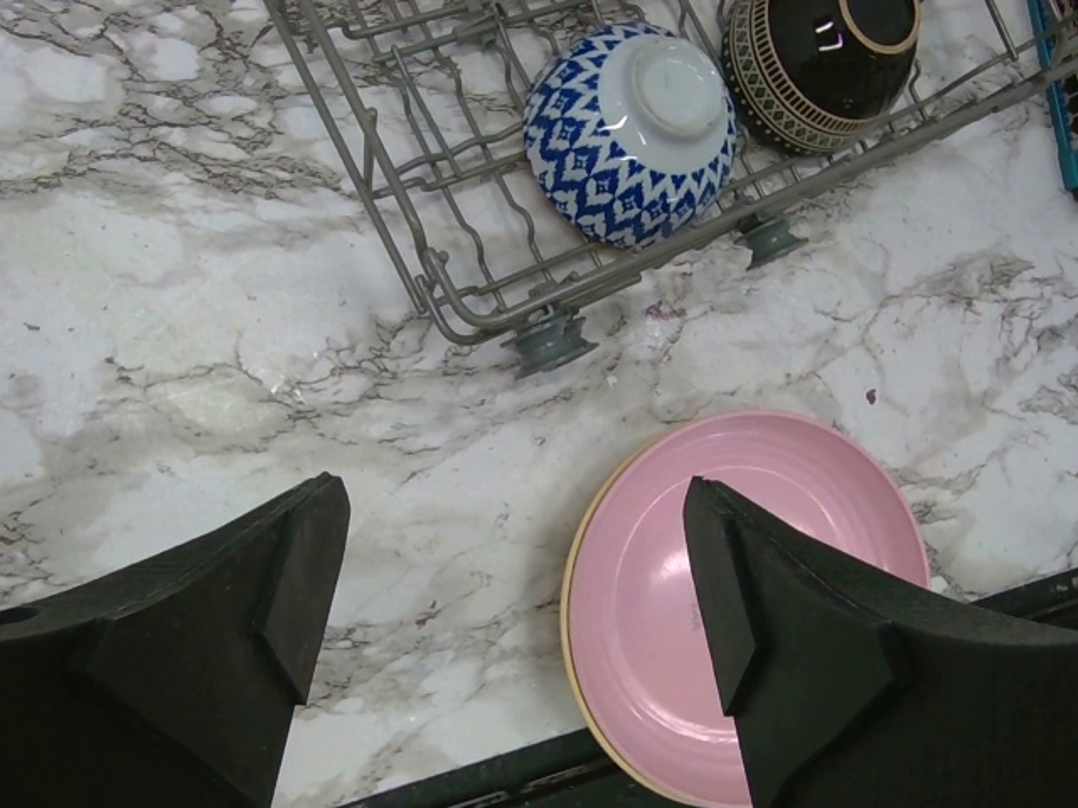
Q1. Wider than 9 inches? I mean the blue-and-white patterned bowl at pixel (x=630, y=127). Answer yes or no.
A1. No.

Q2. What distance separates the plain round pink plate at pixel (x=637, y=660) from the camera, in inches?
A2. 13.2 inches.

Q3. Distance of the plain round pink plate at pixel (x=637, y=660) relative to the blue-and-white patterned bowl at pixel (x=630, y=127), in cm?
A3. 26.0 centimetres.

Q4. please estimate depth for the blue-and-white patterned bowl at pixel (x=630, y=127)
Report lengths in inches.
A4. 11.9 inches.

